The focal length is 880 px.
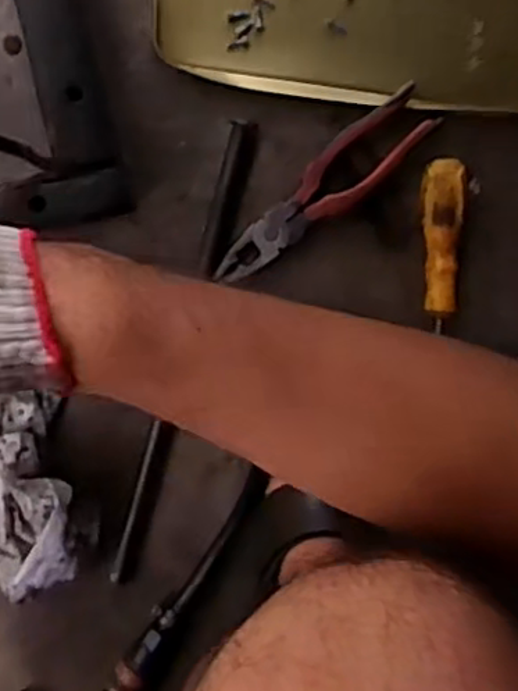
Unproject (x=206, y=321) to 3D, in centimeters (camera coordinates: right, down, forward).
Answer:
(-1.7, -0.8, 28.1)

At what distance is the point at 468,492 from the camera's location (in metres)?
0.316

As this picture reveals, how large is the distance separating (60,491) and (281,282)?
21.7 cm

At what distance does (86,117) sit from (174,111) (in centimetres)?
16.3

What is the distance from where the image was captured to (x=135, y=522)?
67.1 cm

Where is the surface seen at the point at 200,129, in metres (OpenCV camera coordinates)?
(-0.043, -0.159, 0.633)

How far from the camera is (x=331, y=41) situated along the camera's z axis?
2.094 ft

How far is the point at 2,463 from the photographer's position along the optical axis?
24.15 inches

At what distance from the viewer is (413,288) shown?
67.2 cm

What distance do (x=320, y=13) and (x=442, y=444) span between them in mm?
427

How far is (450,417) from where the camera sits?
307mm

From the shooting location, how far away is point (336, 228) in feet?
2.144

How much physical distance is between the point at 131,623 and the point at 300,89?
417mm

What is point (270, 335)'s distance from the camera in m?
0.288

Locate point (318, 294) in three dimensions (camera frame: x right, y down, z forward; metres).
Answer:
(0.045, -0.040, 0.664)

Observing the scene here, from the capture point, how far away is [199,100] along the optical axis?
634 millimetres
